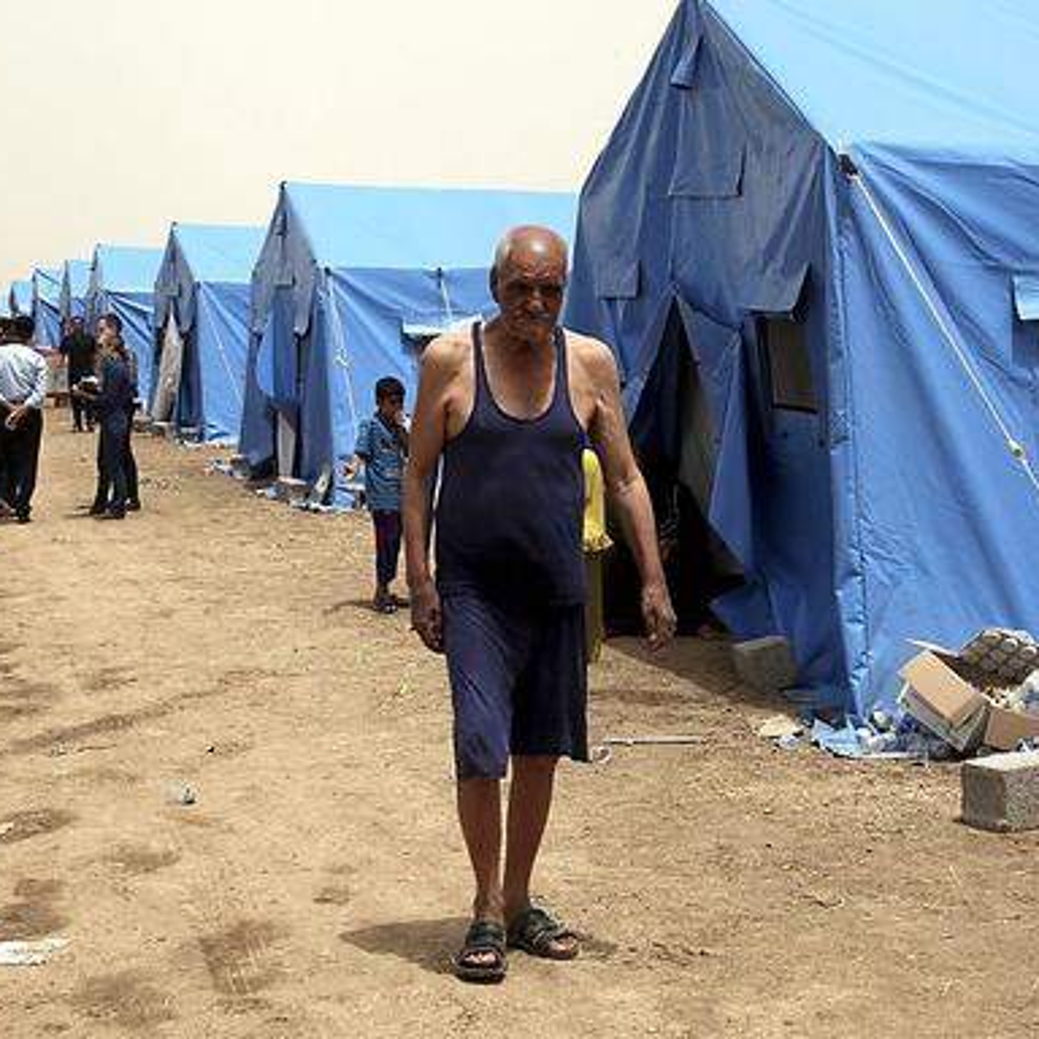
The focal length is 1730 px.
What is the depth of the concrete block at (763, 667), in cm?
867.2
